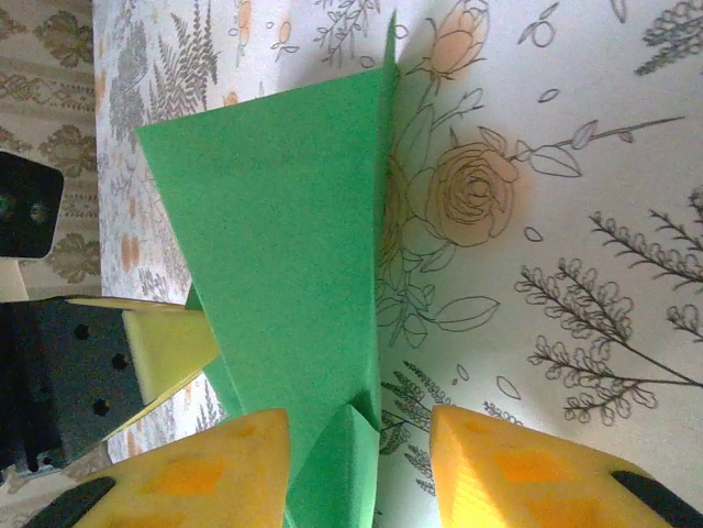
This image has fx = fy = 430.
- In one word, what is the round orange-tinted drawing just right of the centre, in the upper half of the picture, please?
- Rose
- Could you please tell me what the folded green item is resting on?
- A floral-patterned white surface
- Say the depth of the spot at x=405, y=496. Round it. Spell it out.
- Thirteen centimetres.
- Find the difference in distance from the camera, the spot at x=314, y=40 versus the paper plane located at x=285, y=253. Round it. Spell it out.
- Three centimetres.
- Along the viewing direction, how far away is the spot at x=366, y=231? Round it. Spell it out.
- Thirteen centimetres.
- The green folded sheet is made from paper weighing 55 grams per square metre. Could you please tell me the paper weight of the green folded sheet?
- 55 grams per square metre
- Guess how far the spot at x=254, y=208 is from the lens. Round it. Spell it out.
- Twelve centimetres.
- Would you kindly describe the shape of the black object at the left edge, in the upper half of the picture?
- Rectangular with rounded corners
